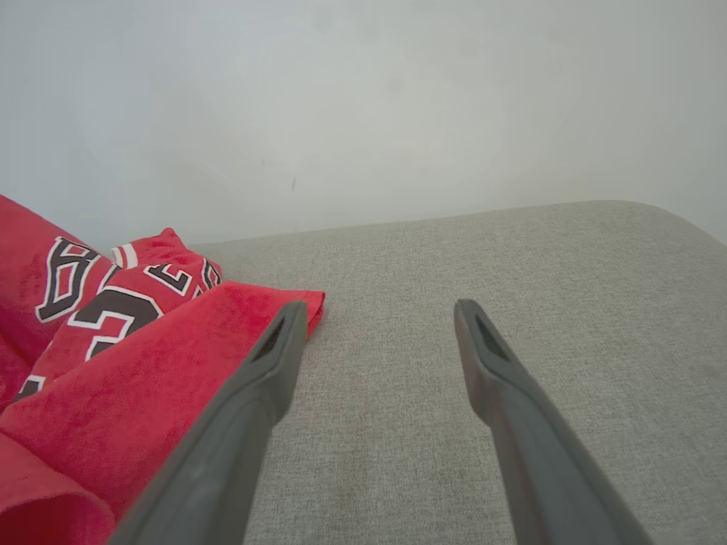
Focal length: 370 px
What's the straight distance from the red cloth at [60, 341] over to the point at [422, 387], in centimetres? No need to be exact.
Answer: approximately 19 centimetres
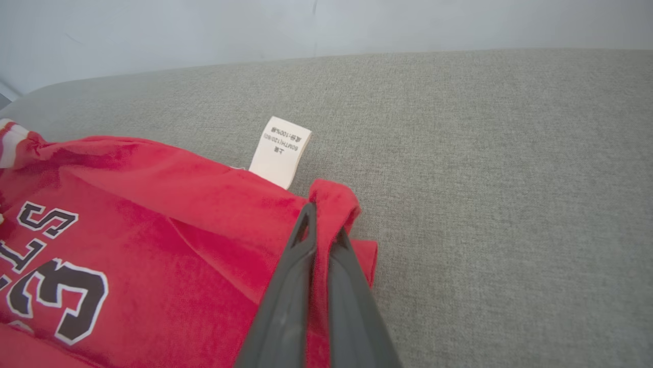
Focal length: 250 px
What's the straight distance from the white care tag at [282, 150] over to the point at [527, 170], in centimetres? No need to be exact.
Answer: approximately 14 centimetres
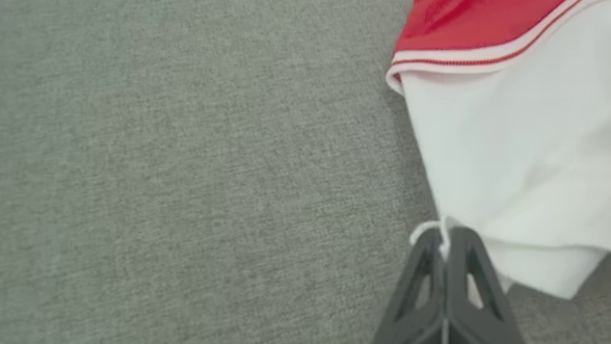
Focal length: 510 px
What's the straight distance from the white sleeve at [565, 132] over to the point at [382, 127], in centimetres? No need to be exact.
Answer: approximately 7 centimetres
